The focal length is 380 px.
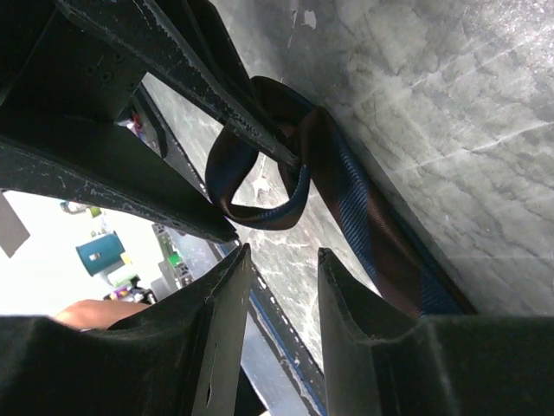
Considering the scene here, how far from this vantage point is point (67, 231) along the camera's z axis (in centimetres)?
290.9

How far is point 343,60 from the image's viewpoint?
0.436 feet

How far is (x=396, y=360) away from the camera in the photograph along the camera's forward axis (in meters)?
0.041

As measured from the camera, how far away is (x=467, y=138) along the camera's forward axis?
0.103m

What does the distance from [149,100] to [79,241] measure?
2.823m

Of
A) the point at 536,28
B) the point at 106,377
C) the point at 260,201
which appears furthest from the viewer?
the point at 260,201

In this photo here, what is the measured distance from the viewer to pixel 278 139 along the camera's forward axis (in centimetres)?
13.5

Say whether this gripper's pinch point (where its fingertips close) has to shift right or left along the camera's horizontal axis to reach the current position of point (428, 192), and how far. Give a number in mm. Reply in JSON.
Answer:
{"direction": "right", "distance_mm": 49}

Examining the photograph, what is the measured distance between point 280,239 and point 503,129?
192 mm

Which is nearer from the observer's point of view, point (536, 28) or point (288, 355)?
point (536, 28)

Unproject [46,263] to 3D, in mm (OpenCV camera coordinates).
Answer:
(-1708, 407, 2866)

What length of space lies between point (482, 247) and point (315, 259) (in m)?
0.125

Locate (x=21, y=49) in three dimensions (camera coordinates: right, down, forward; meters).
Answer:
(-0.081, -0.050, 0.122)

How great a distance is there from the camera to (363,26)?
0.118 metres

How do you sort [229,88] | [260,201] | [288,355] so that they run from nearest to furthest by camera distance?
[229,88] < [260,201] < [288,355]

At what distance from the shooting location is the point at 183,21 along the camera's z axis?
5.17 inches

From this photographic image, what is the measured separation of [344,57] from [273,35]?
0.157ft

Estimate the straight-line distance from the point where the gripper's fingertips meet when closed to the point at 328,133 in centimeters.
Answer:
5.2

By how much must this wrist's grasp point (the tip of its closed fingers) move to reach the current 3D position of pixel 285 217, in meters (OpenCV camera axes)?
(0.001, -0.014, 0.007)

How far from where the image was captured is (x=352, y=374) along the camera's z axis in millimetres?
50

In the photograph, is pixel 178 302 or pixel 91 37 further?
pixel 91 37

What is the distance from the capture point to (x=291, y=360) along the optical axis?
1.292 feet

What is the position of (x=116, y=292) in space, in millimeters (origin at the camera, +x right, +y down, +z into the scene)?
(-1123, 592, 2695)

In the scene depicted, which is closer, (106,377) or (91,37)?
(106,377)

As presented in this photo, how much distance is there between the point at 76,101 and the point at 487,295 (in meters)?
0.167

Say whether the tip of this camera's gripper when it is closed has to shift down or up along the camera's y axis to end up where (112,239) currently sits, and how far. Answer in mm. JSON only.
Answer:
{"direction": "down", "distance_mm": 203}

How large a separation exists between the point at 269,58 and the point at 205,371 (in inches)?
5.63
